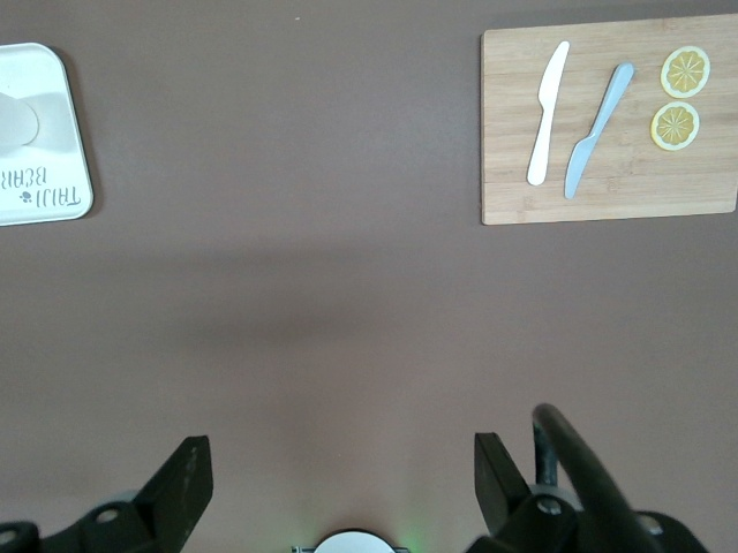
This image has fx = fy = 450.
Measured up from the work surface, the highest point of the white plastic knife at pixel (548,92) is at 1.5cm.
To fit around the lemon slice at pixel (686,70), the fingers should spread 5.9cm.
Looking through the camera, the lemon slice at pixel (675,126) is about 56.0cm away.
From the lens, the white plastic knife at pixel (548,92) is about 55.2cm away.
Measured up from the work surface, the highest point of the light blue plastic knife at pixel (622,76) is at 1.6cm.
